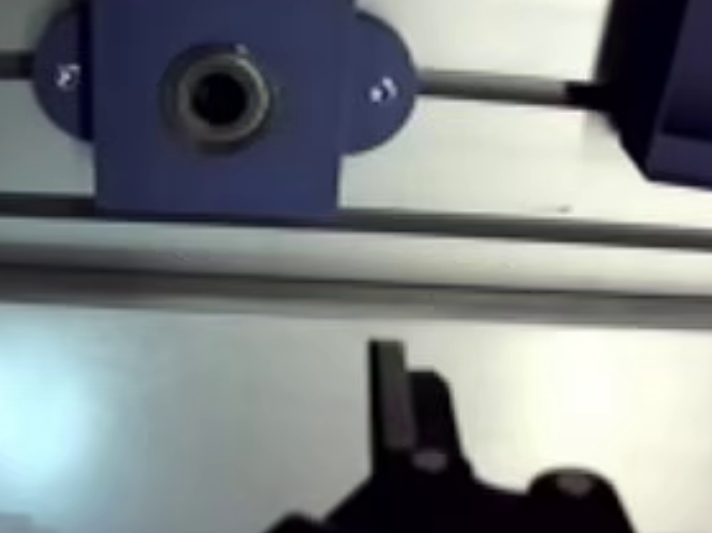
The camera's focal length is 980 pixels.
In this image, is the surface at (164, 220) over 20 cm away from the camera? Reply YES or NO.
YES
For this image, determine the depth of the surface at (223, 307). (Unit: centimeters) Leave out the unit.
33.1
Is the surface at (491, 31) farther from the camera than the surface at (172, 429), or is it the other way around?
surface at (172, 429)
I'd like the distance from the camera to the surface at (251, 258). (Unit: centimeters) Leave out the unit.
33.5
Which is nearer to us in this shot, the surface at (692, 457) or the surface at (623, 34)?
surface at (623, 34)
Tell me the distance between the surface at (692, 457) and the surface at (164, 220). (Unit: centimeters) Leave out the unit.
22.7
